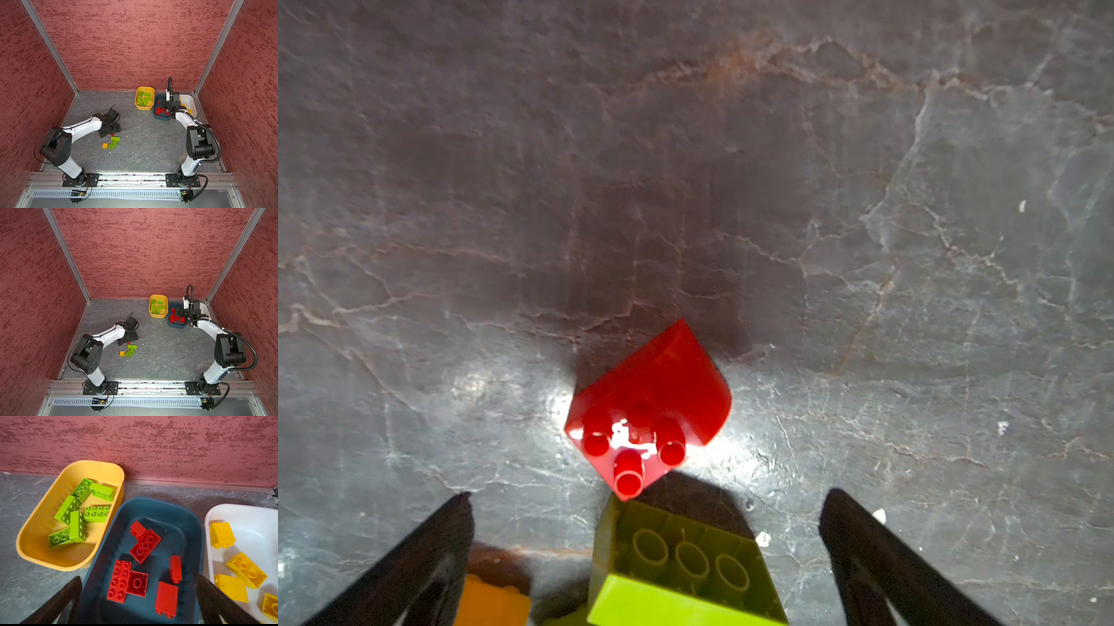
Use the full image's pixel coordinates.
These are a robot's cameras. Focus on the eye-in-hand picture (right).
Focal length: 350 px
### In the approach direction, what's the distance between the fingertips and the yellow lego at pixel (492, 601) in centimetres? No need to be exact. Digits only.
1

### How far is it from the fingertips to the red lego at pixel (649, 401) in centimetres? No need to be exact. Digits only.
3

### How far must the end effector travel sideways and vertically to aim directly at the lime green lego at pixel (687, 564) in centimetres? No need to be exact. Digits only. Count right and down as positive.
+2, +5

